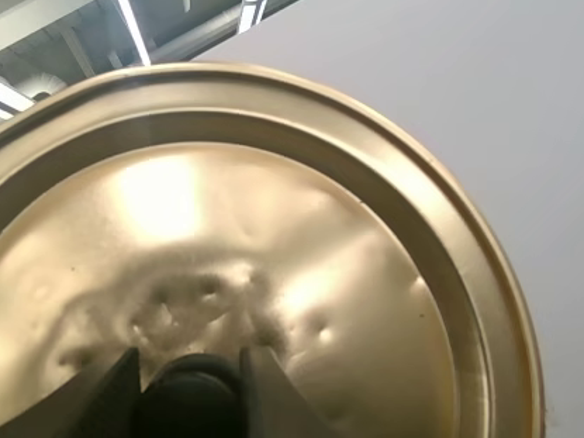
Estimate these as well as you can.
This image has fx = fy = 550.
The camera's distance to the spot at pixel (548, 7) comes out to 37.2 centimeters.
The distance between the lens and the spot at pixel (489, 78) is 36.4 centimeters.
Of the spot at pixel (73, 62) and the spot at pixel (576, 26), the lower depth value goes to the spot at pixel (576, 26).
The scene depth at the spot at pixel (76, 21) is 308.2 centimeters.
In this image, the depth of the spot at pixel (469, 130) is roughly 35.8 centimeters.
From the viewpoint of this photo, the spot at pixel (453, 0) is 36.6 centimeters away.
